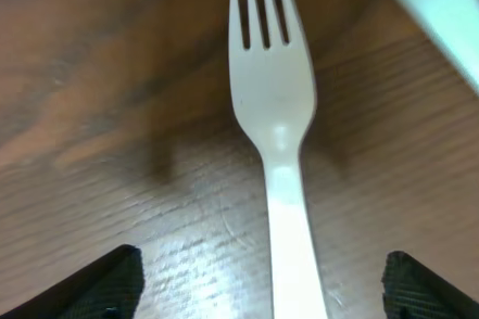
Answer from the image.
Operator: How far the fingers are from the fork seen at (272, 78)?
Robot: Estimated at 61 mm.
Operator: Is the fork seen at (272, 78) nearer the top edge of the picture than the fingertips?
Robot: Yes.
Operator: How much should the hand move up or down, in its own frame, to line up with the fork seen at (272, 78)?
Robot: Go 44 mm up.
